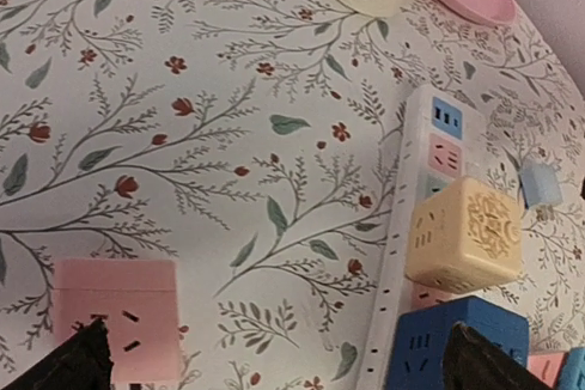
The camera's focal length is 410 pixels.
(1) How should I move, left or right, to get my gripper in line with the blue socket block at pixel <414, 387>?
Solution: Right.
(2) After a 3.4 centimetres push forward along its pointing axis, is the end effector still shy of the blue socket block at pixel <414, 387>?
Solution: Yes.
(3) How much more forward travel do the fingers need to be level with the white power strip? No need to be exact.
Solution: 23 centimetres.
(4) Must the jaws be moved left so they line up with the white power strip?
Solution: No.
